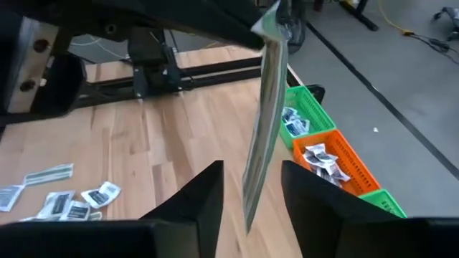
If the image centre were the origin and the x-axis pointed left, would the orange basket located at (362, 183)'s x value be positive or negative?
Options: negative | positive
negative
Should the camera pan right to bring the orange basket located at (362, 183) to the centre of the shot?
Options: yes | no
yes
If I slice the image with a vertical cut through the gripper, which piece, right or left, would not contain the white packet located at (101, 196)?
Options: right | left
right
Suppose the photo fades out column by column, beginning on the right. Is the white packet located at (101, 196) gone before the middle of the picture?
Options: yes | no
no
